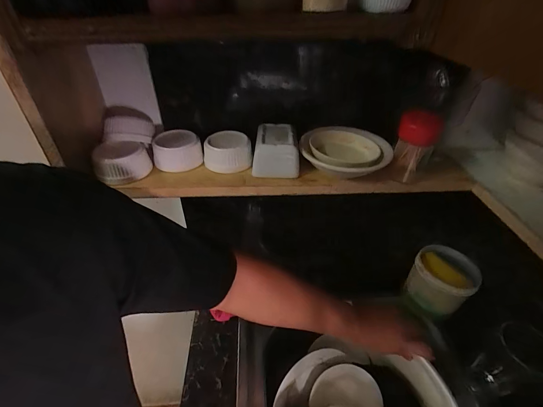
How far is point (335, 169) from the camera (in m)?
0.37
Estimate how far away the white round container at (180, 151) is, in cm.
40.0
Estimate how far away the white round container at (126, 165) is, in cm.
36.8
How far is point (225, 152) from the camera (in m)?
0.38
